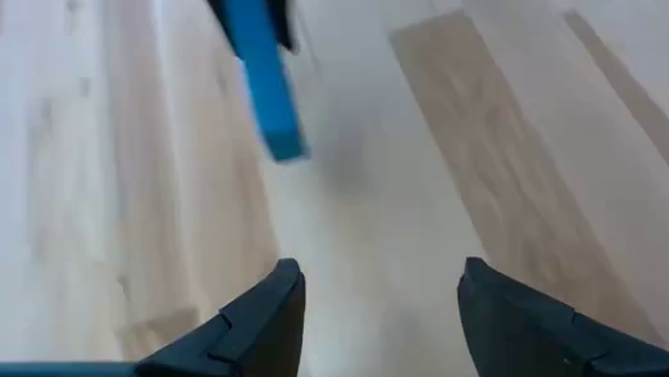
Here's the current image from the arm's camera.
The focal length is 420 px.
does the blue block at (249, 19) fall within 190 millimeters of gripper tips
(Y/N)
Y
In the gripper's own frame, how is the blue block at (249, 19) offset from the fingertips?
44 millimeters to the left, then 68 millimeters up, then 66 millimeters forward
